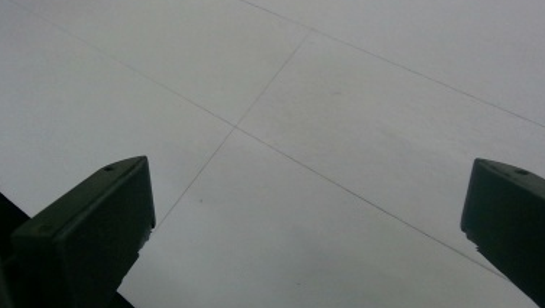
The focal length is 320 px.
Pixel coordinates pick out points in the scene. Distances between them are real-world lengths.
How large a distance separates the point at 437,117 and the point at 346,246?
0.096 metres

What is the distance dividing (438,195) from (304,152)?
0.254 ft

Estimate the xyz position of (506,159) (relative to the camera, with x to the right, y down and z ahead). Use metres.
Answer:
(0.132, 0.003, 0.174)

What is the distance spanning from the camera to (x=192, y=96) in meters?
0.209

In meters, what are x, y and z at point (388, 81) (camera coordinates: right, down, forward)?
(0.075, -0.047, 0.201)

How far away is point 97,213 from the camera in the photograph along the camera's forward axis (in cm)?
6.6

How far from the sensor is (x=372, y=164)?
0.180 m

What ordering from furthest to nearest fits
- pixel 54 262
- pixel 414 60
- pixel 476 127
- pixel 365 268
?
pixel 414 60
pixel 476 127
pixel 365 268
pixel 54 262

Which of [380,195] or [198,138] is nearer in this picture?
[380,195]

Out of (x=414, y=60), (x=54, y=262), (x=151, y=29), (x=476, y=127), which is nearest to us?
(x=54, y=262)

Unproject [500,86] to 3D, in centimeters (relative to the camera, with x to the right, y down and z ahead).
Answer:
(14.3, -4.3, 19.3)

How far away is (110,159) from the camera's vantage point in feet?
0.638

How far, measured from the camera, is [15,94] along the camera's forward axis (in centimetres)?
22.1

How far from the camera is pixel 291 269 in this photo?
0.528ft

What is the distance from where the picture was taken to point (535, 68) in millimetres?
196

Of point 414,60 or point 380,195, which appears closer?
point 380,195

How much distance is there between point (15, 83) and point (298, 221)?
22.3 cm

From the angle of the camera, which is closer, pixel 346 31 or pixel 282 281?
pixel 282 281

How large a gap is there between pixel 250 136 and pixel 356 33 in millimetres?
106

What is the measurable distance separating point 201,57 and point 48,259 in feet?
0.614

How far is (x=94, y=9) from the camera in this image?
25.0cm

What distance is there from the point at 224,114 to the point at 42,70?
0.143 m

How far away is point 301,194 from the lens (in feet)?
0.577
